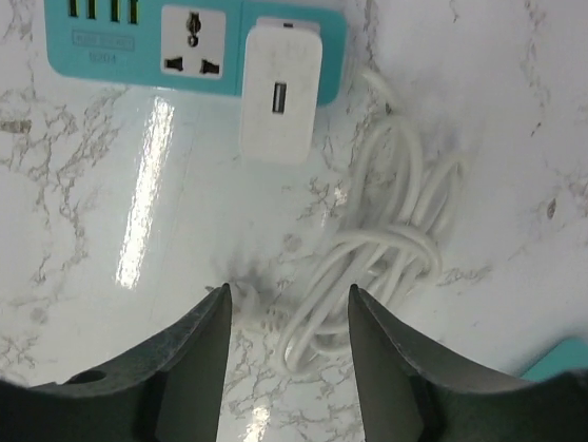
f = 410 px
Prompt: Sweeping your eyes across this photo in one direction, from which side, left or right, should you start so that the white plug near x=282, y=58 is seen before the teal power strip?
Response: Right.

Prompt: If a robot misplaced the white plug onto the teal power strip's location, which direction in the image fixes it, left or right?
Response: Right.

